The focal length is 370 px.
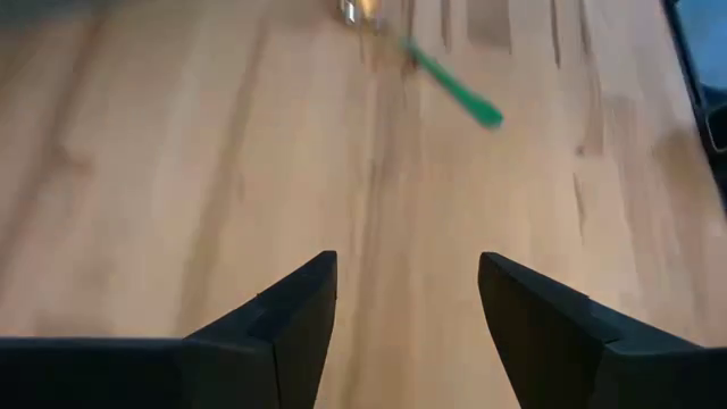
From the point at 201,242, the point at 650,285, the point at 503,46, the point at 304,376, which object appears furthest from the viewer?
the point at 503,46

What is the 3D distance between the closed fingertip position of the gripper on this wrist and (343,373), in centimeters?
13.9

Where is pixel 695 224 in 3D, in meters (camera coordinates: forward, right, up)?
(0.308, 0.278, -0.014)

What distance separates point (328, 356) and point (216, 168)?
145 mm

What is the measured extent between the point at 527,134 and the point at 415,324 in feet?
0.614

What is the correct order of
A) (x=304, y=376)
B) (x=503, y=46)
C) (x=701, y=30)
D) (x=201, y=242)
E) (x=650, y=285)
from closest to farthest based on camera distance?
(x=304, y=376), (x=201, y=242), (x=650, y=285), (x=503, y=46), (x=701, y=30)

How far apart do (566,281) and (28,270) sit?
0.347m

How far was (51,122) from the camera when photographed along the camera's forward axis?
0.798ft

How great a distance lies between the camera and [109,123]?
250 mm

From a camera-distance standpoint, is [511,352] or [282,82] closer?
[511,352]

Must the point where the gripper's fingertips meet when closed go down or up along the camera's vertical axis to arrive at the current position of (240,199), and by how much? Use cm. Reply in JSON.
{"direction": "up", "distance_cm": 2.5}

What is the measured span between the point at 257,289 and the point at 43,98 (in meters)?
0.198

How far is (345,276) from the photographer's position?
242 millimetres

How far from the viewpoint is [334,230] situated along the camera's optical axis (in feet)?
0.824

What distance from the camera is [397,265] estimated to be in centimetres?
25.0

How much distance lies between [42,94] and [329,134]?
197 millimetres

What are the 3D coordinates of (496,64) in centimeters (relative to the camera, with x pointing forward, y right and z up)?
(33.2, 11.8, 13.1)

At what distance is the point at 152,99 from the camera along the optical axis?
0.261 metres

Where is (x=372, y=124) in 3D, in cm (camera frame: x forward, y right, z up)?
(28.6, 0.4, 6.5)

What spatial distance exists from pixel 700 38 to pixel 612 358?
0.514 meters

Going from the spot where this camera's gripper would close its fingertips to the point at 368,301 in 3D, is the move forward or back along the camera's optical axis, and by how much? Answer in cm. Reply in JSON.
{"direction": "forward", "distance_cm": 12.9}

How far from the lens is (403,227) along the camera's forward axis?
0.261 meters

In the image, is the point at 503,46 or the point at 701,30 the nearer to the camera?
the point at 503,46

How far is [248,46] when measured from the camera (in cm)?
29.2

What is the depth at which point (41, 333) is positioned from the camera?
0.660ft

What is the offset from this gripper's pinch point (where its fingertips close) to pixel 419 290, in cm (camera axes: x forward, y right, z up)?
(13.7, 2.5, -3.6)

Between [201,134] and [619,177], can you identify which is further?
[619,177]
